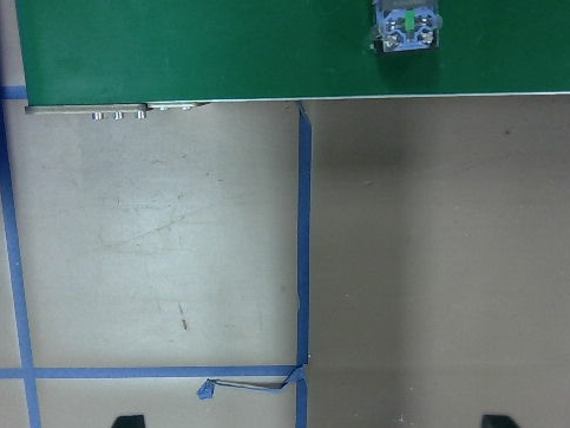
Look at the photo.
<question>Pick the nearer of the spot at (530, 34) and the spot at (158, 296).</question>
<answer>the spot at (530, 34)</answer>
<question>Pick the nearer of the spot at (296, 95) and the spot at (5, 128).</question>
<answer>the spot at (296, 95)</answer>
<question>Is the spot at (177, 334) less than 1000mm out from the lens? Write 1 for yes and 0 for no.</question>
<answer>1</answer>
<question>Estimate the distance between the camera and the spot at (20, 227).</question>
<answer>approx. 444mm</answer>
